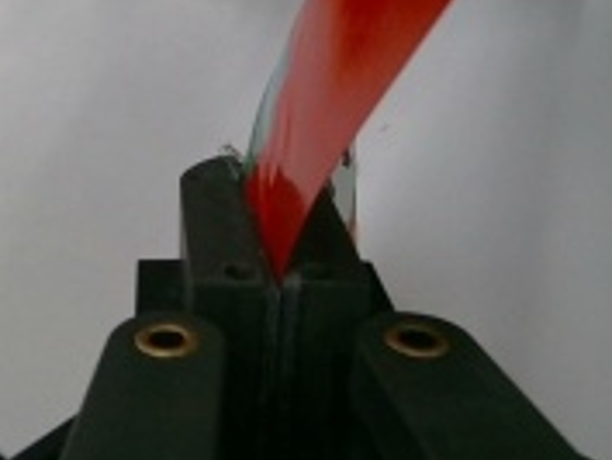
Operator: quick q: the spot at pixel (x=451, y=351) under 2 in from the cam?
1) No 2) Yes
Robot: 1
Operator: distance from the spot at pixel (x=202, y=295) to the spot at pixel (x=451, y=351)? Roughly is fine.
Robot: 1 in
Operator: Determine the distance from the spot at pixel (x=596, y=29) to the spot at pixel (x=202, y=375).
1) 7 in 2) 13 in
Robot: 2
Operator: Pick the nearer of the spot at pixel (x=202, y=295) and the spot at pixel (x=596, y=29).
1) the spot at pixel (x=596, y=29) 2) the spot at pixel (x=202, y=295)
Robot: 2
Operator: Depth to the spot at pixel (x=202, y=375), please.
1) 2 in 2) 5 in 3) 8 in 4) 3 in
Robot: 4
Operator: So how far away from us is the spot at pixel (x=212, y=53) in this picture?
1) 7 in 2) 28 in 3) 14 in
Robot: 3
Operator: How far away from the viewer does the spot at pixel (x=126, y=330) sit?
1) 1 in 2) 3 in
Robot: 2
Operator: depth of the spot at pixel (x=257, y=340)
1) 2 in 2) 3 in
Robot: 2
